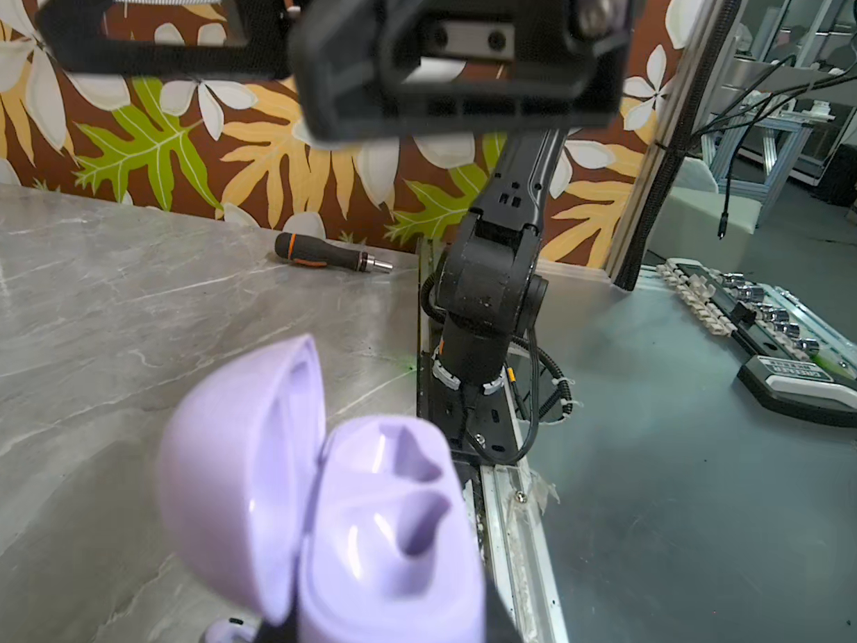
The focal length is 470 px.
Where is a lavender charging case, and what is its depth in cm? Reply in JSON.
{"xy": [330, 523], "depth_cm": 5.7}
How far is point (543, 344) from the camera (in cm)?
53.0
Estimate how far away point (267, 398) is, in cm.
6.1
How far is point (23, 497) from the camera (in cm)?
30.2
